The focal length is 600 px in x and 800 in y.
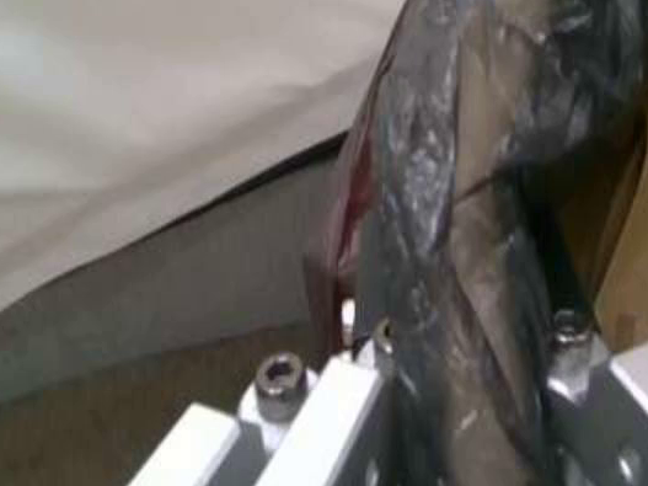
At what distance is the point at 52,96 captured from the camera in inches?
11.30

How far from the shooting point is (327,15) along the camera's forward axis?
0.300 m

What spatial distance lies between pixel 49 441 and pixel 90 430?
0.034 metres

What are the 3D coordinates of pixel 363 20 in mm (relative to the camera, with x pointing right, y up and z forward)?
(21, 88, 306)

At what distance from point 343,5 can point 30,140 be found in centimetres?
15.8

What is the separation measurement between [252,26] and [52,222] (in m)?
0.135

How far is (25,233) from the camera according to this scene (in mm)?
333

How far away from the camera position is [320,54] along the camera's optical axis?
0.312 m

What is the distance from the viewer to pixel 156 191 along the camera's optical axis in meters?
0.344

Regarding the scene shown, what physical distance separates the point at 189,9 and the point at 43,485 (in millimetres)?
384

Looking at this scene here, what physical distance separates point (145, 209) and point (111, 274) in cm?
16.3

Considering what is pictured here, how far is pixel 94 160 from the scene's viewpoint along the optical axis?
31.3 centimetres

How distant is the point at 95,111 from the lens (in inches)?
11.72

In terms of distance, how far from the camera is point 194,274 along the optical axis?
509 mm

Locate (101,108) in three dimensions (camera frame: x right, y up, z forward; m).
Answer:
(-0.106, 0.049, 0.298)

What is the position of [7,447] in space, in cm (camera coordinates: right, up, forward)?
(-26.6, -12.8, 55.3)

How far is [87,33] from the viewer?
0.274 meters
